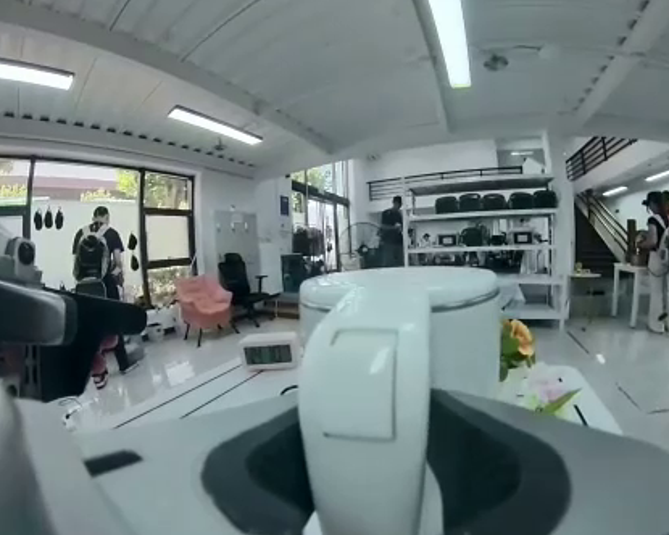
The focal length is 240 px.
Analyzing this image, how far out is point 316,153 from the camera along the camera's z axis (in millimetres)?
3996

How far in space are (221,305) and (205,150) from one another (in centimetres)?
255.1

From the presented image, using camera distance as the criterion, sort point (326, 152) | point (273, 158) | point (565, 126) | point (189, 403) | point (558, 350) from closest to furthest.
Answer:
1. point (189, 403)
2. point (558, 350)
3. point (565, 126)
4. point (326, 152)
5. point (273, 158)

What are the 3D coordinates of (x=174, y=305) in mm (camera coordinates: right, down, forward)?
(-2691, 606, 3884)

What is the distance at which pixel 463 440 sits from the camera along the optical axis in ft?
0.197

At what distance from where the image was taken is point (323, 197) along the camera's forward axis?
227.67 inches

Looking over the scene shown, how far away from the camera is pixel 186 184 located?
4046 mm

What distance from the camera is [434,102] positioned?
8.100 ft

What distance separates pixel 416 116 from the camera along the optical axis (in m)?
2.868

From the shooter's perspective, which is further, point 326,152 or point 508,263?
point 508,263

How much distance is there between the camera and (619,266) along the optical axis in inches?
69.88

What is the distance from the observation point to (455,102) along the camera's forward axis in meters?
2.416

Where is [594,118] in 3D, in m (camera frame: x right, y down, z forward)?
(3.256, -2.069, 1.763)

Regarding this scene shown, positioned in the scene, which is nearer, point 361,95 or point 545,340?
point 545,340

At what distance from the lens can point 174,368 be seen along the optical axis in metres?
2.546

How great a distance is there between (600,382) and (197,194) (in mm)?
5567

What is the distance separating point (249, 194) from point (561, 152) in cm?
523.3

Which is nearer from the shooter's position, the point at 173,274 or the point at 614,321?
the point at 614,321

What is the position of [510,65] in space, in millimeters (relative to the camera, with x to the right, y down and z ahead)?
(1587, -2043, 1574)

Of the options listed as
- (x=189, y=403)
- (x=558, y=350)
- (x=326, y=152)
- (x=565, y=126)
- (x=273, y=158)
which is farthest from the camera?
(x=273, y=158)

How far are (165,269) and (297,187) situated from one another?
10.153 ft

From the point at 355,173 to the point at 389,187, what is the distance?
92.4 cm

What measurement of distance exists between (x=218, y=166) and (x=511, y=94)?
4.581m
